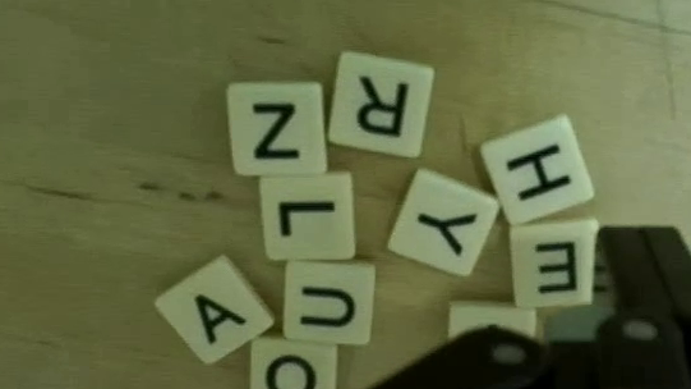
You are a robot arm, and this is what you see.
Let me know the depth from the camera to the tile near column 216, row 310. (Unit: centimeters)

about 20.5 centimeters

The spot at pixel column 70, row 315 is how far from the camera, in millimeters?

about 214 millimeters

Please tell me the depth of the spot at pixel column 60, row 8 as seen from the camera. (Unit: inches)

about 7.5 inches

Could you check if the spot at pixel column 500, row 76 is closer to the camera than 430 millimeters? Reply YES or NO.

YES

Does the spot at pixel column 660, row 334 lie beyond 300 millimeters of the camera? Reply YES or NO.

NO

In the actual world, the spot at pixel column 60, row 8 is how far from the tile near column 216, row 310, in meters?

about 0.068 meters

